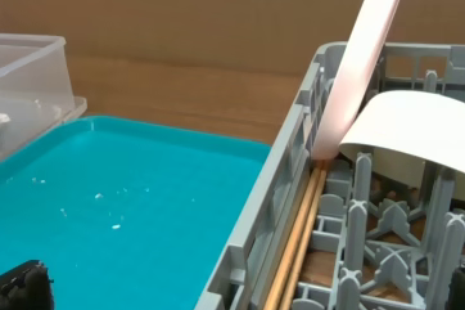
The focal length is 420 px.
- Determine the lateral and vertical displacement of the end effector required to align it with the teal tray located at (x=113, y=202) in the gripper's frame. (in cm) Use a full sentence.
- In the gripper's frame, pointing the fingers straight at the teal tray located at (x=113, y=202) calls for a shift of 13.1 cm left and 15.6 cm down.
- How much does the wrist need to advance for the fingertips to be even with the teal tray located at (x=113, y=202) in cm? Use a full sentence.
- The approach-axis offset between the TCP and the teal tray located at (x=113, y=202) is 26.3 cm.
